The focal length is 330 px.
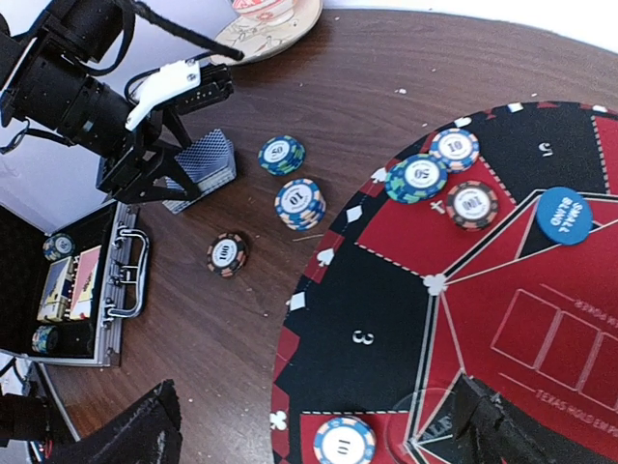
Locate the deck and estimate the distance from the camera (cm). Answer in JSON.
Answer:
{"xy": [209, 159], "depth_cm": 31.7}

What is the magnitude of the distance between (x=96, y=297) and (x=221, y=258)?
0.16 m

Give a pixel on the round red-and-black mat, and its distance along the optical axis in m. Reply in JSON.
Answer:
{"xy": [386, 319], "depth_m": 0.221}

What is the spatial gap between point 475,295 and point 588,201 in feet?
0.41

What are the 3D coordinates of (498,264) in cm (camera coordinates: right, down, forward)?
(13.2, 2.5, 20.7)

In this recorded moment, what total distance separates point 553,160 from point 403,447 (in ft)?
0.81

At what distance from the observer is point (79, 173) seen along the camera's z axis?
41.6 centimetres

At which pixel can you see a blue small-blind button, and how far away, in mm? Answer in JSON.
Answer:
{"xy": [563, 215], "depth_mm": 197}

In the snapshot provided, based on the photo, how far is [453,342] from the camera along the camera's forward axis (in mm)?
197

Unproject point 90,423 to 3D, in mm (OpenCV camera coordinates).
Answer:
(-257, 223, 270)

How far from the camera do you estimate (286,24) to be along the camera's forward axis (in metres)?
0.45

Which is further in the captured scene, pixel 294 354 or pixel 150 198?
pixel 150 198

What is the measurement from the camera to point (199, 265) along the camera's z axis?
306 millimetres

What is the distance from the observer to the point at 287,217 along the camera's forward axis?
0.891 feet

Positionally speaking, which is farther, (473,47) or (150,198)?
(473,47)

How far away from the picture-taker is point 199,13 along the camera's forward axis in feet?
1.63

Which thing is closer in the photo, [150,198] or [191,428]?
[191,428]

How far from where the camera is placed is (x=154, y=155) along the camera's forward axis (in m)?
0.26

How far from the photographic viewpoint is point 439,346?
20.0cm

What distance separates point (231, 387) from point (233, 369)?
15 mm
